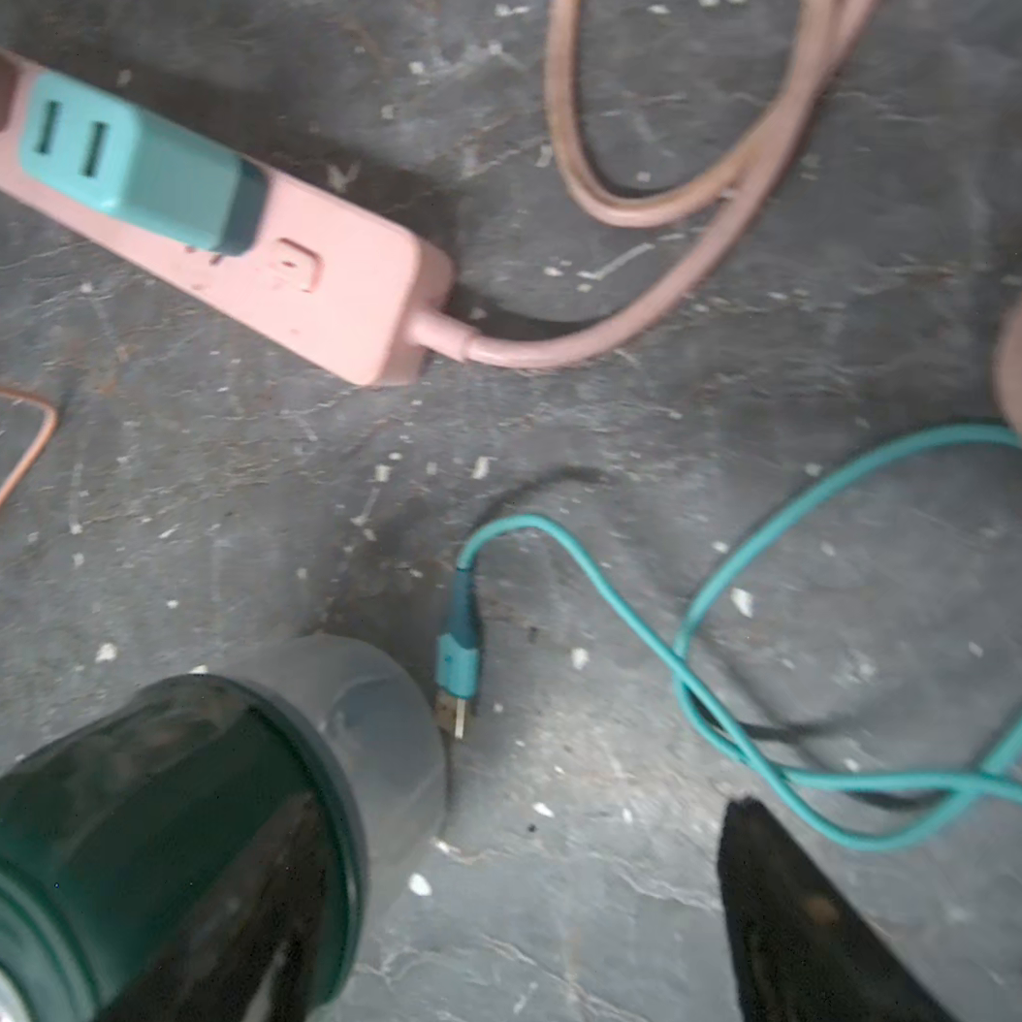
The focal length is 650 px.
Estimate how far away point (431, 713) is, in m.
0.214
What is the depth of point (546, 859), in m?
0.205
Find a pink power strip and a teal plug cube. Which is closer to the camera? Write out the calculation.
Pink power strip: at (342, 281), depth ≈ 18.8 cm
Teal plug cube: at (115, 156), depth ≈ 15.8 cm
Depths: 15.8 < 18.8
Answer: teal plug cube
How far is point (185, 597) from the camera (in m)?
0.255
